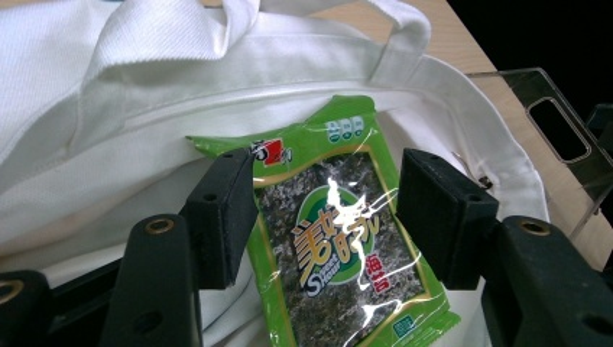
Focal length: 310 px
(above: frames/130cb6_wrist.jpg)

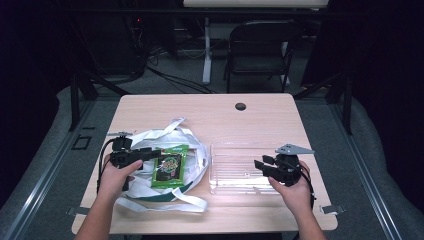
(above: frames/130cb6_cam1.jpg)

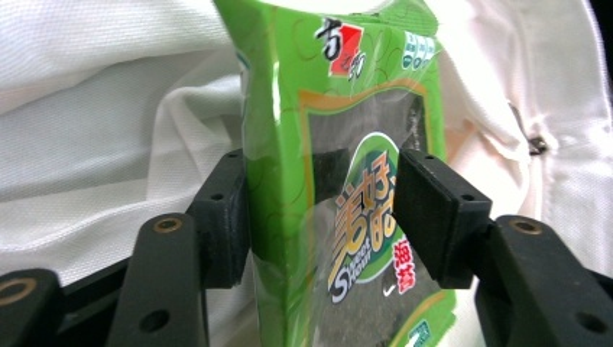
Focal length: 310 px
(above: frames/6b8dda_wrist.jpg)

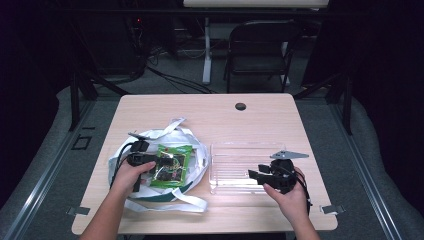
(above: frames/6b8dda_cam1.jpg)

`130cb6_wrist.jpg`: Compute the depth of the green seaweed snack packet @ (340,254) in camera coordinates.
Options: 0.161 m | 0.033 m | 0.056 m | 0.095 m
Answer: 0.161 m
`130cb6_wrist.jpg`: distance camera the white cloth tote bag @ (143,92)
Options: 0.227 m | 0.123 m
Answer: 0.123 m
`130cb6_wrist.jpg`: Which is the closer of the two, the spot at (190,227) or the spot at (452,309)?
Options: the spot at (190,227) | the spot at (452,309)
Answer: the spot at (190,227)
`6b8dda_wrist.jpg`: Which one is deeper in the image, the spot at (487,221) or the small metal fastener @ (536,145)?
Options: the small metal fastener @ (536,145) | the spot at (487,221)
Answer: the small metal fastener @ (536,145)
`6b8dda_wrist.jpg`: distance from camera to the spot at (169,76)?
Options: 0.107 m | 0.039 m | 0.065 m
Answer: 0.107 m
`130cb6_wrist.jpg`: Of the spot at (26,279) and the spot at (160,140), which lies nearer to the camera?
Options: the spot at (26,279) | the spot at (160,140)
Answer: the spot at (26,279)
